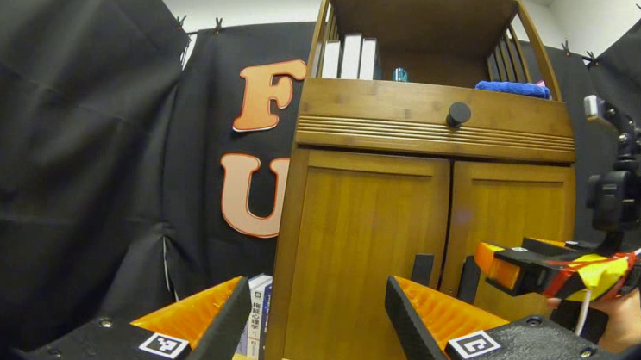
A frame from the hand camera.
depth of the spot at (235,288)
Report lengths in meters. 0.145 m
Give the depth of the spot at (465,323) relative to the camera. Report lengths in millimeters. 93 mm
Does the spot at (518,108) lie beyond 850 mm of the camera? No
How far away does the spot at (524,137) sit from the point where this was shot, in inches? 15.8 in
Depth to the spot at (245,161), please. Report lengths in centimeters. 94.8 cm
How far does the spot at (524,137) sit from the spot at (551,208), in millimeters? 162 mm
